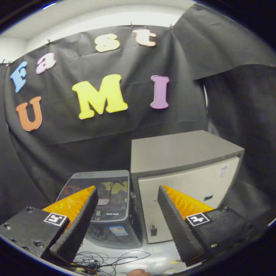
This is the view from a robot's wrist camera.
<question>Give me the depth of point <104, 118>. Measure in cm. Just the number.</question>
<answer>42.3</answer>
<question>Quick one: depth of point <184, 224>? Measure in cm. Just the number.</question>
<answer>6.4</answer>
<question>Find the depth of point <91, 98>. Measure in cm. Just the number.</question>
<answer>39.2</answer>
